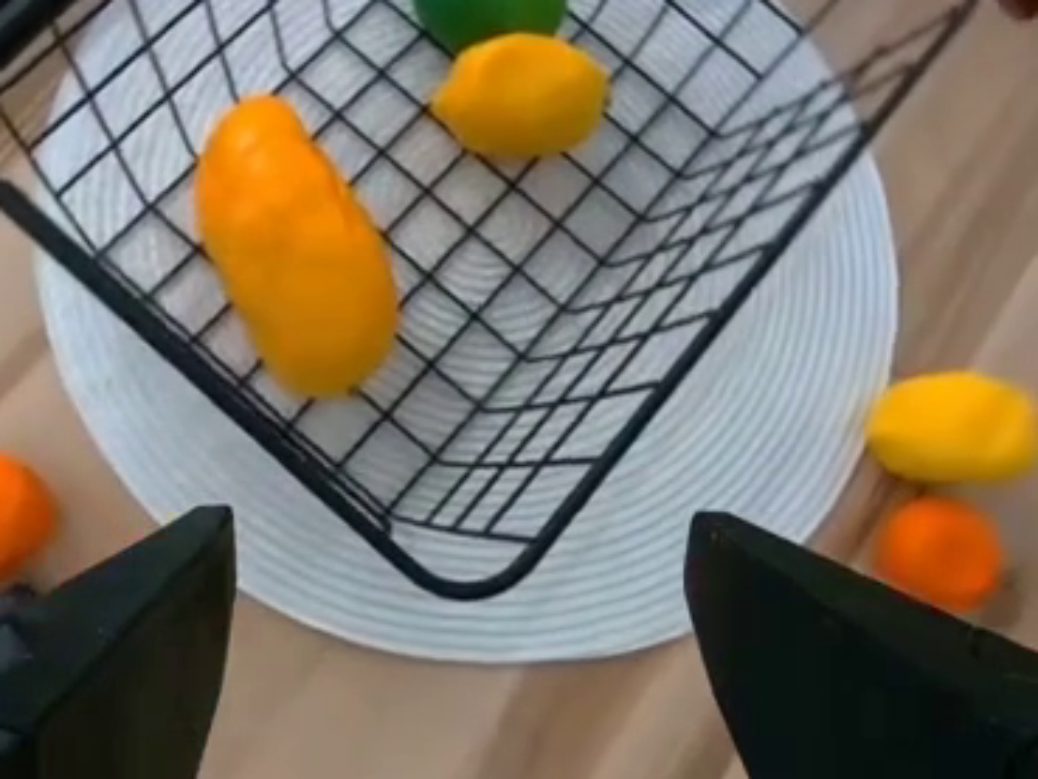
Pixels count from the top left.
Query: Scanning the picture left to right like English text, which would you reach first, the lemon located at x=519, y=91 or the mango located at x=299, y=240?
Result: the mango
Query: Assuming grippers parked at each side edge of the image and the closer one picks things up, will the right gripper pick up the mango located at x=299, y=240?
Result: no
